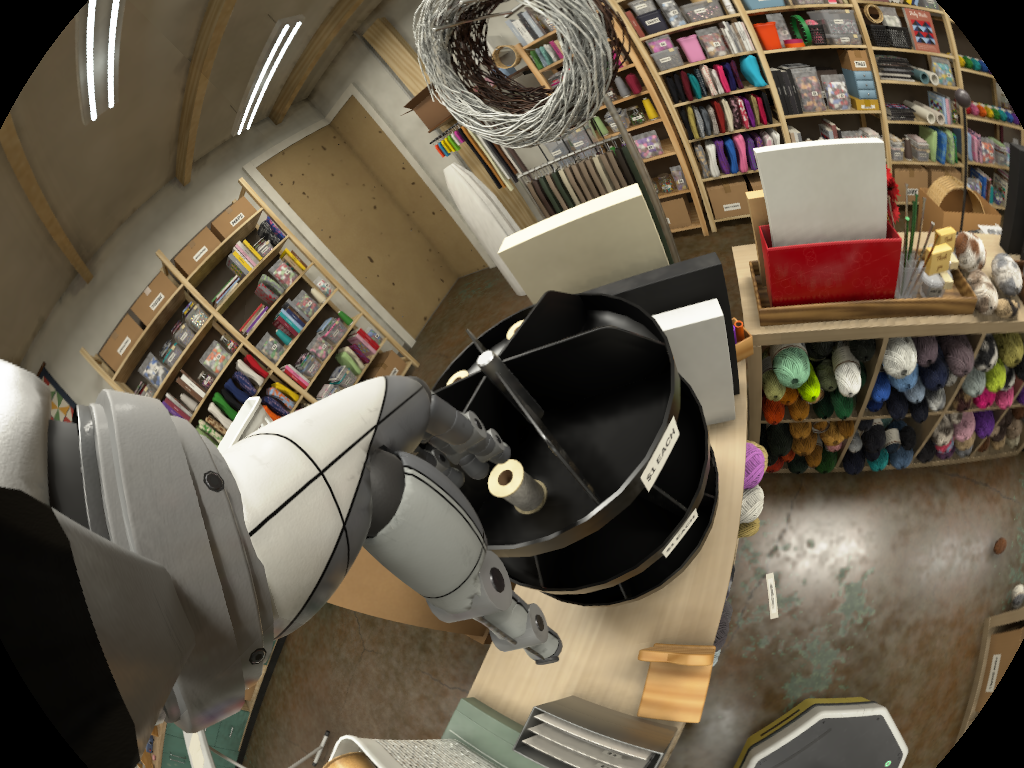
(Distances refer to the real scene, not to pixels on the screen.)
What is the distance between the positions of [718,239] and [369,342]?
2958 millimetres

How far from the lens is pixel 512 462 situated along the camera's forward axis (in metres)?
0.26

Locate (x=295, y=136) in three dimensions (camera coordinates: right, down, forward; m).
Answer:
(-2.249, -2.571, 2.422)

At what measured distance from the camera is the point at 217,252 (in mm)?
1814

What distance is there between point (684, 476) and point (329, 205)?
12.425 ft

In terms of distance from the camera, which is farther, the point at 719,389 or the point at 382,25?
the point at 382,25

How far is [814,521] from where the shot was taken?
83.6cm

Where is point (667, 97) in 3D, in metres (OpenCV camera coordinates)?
(0.976, -1.798, 1.476)

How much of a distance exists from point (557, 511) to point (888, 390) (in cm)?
101.8

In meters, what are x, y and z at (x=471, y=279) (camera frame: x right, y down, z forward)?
(-0.488, -1.259, 4.006)

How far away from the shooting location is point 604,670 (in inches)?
16.18

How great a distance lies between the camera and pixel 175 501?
28 millimetres

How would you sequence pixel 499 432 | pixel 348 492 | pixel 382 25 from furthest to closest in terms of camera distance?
pixel 382 25, pixel 499 432, pixel 348 492

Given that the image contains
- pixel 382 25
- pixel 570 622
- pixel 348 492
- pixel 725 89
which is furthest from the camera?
pixel 382 25

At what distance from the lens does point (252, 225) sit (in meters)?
2.13

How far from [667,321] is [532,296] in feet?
0.85

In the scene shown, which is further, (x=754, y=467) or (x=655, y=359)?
(x=754, y=467)

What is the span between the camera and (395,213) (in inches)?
137.87

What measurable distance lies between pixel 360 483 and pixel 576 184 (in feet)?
4.61

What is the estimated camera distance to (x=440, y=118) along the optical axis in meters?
2.18

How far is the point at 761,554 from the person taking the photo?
0.90 meters

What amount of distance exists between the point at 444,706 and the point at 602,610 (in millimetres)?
1328

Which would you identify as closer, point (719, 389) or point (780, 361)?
point (719, 389)
